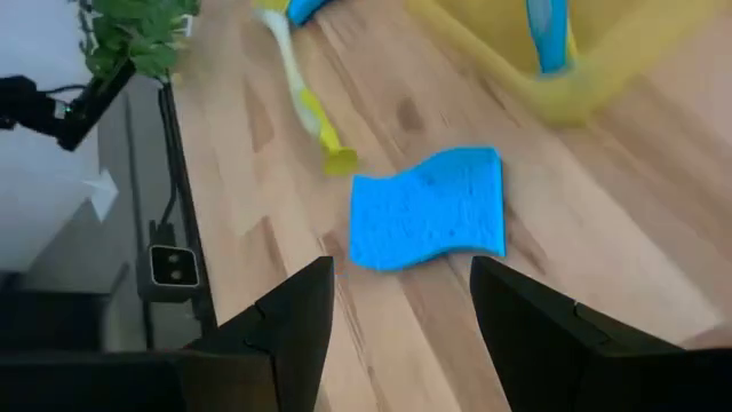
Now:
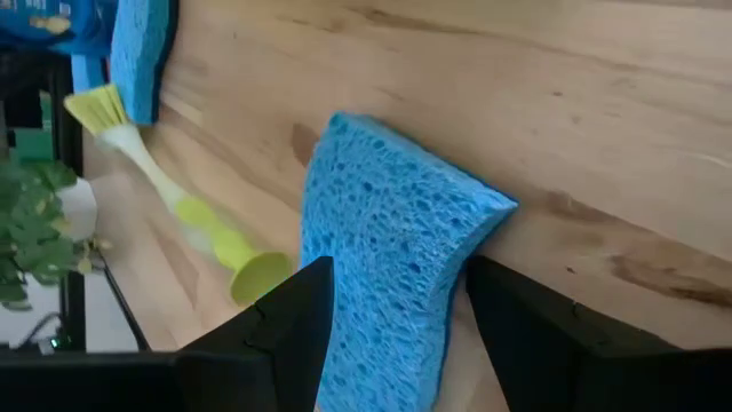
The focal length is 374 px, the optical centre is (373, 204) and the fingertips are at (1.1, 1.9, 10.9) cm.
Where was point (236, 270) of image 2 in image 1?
[330, 150]
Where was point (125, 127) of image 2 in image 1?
[281, 17]
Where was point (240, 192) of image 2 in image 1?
[345, 111]
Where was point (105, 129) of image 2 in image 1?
[268, 10]
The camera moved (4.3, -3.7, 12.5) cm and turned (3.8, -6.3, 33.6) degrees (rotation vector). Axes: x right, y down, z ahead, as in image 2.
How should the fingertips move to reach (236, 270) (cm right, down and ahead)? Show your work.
Same point in image 1: (330, 150)
Lens distortion: small
Without the rotation = (330, 150) rotated by (-3.8, 6.3, -33.6) degrees = (354, 195)
Shift in x = 354 - 236 = 118 px
Pixels from centre = 354 - 373 = -19 px
Depth = (focal length · move right - pixels from centre · move ahead) / shift = (374 · 4.3 - (-19) · 12.5) / 118 = (1608.2 - (-237.5)) / 118 = 1845.7 / 118 = 15.6 cm
Right of the camera = (x - centre x) · depth / focal length = (236 - 373) · 15.6 / 374 = -5.7 cm
Down from the camera = (y - centre y) · depth / focal length = (270 - 204) · 15.6 / 374 = 2.8 cm
From the fingertips = (right, down, depth) - fingertips = (-5.7, 2.8, 15.6) - (1.1, 1.9, 10.9) = (-6.8, 0.9, 4.7) cm
If I closed now, would that point be between the fingertips? no
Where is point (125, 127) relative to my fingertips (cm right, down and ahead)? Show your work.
Same point in image 1: (281, 17)
Lens distortion: small
Without the rotation = (281, 17) rotated by (-3.8, 6.3, -33.6) degrees = (248, 117)
Shift in x = 248 - 125 = 123 px
Pixels from centre = 248 - 373 = -125 px
Depth = (focal length · move right - pixels from centre · move ahead) / shift = (374 · 4.3 - (-125) · 12.5) / 123 = (1608.2 - (-1562.5)) / 123 = 3170.7 / 123 = 25.8 cm
Right of the camera ≈ -17.4 cm
Down from the camera ≈ -5.4 cm
From the fingertips = (right, down, depth) - fingertips = (-17.4, -5.4, 25.8) - (1.1, 1.9, 10.9) = (-18.5, -7.3, 14.9) cm
If I closed now, would that point be between the fingertips? no
